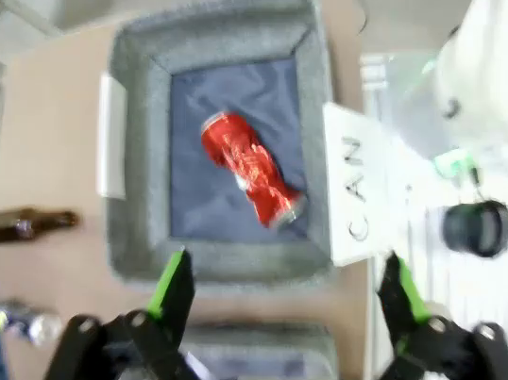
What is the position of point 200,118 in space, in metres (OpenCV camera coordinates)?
(-0.064, -0.086, 0.402)

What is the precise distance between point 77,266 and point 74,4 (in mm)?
1791

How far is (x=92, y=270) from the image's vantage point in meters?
0.42

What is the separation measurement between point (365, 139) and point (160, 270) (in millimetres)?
249

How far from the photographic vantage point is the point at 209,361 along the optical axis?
36.2cm

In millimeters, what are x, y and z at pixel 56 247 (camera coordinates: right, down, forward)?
(-288, 85, 438)

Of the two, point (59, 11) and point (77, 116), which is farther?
point (59, 11)

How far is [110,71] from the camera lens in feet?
1.05

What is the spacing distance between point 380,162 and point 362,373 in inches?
9.72

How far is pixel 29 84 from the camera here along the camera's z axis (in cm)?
48.1

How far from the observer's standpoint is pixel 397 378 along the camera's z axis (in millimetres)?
75

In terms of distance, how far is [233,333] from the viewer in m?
0.32

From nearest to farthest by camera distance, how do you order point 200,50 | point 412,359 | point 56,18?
point 412,359 → point 200,50 → point 56,18

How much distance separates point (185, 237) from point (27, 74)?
418mm

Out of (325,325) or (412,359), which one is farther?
(325,325)

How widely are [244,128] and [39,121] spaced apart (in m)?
0.35

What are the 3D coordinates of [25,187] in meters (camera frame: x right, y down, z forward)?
(-0.362, -0.002, 0.460)

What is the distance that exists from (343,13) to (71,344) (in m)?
0.44

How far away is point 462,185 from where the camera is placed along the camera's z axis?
1.501 feet

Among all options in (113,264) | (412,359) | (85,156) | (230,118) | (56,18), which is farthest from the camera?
(56,18)

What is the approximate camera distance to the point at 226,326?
1.152 feet

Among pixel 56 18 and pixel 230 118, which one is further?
pixel 56 18

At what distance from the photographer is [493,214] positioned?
0.38 metres
